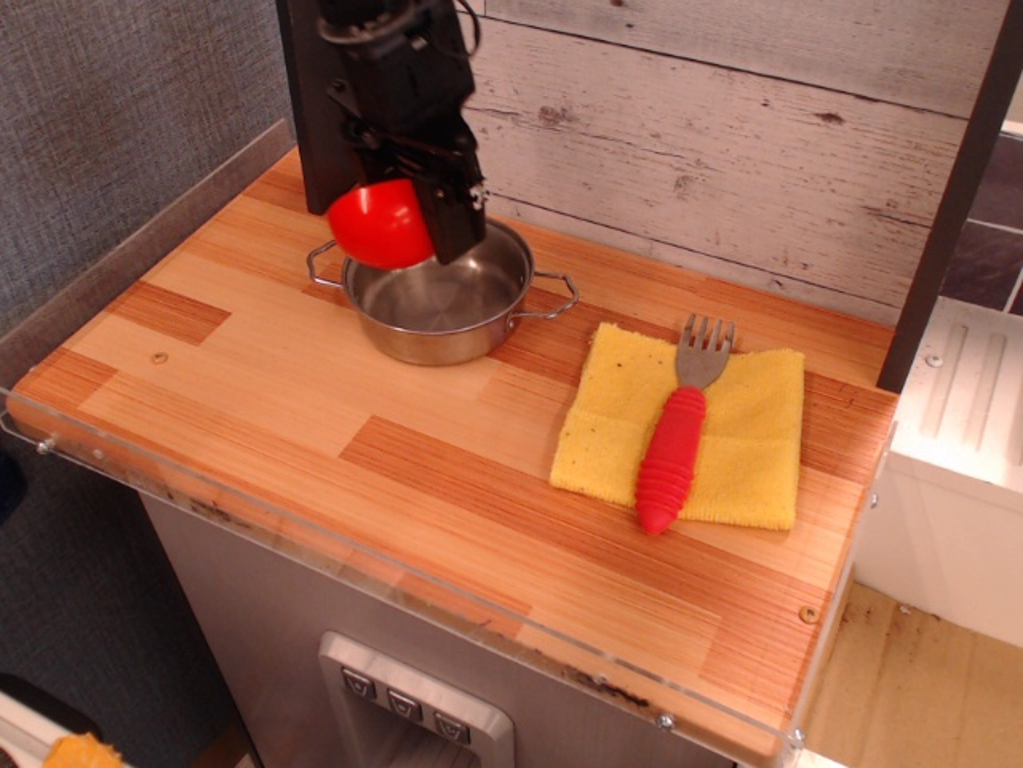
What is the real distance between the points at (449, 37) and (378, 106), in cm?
4.2
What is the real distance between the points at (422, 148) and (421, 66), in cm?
3.9
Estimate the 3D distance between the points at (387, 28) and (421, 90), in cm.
3.5
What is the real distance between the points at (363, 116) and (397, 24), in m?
0.053
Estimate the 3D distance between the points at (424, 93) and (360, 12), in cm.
4.4
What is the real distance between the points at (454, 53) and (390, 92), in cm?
3.5
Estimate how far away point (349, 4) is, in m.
0.384
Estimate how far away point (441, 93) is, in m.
0.422
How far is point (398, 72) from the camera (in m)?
0.403
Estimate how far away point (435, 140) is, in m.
0.403
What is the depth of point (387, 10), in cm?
38.5
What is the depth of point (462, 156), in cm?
40.1
